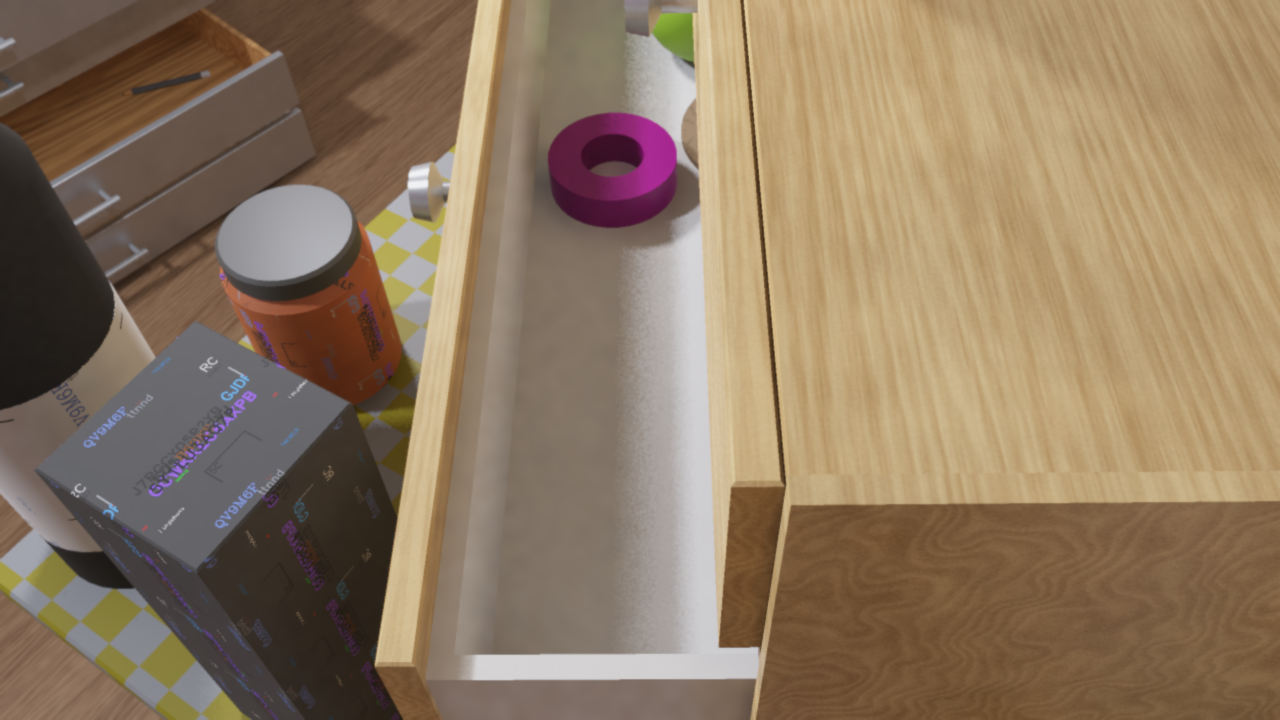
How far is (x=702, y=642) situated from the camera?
1.387 feet

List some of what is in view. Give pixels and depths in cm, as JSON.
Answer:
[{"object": "jar", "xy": [310, 289], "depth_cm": 55.1}]

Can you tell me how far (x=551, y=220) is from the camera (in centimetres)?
56.2

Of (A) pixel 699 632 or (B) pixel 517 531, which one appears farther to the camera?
(B) pixel 517 531

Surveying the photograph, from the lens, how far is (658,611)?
431 mm

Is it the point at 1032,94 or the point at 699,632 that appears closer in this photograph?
the point at 1032,94

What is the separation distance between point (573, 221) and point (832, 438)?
33.9 cm

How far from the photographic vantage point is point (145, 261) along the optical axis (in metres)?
1.641

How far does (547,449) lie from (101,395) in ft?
0.621

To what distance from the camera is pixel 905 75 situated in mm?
317

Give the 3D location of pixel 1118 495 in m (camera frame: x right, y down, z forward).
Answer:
(0.099, 0.028, 0.231)

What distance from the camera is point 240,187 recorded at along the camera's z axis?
1.700 m

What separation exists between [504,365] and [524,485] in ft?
0.168

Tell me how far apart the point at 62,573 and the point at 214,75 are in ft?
4.412

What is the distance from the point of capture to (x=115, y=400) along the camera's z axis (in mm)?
369

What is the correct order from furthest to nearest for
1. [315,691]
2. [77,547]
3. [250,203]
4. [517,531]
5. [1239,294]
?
[250,203] → [77,547] → [517,531] → [315,691] → [1239,294]

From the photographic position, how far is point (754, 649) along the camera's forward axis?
0.420 meters

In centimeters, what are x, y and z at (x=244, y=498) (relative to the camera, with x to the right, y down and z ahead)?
(-12.2, 4.3, 34.4)
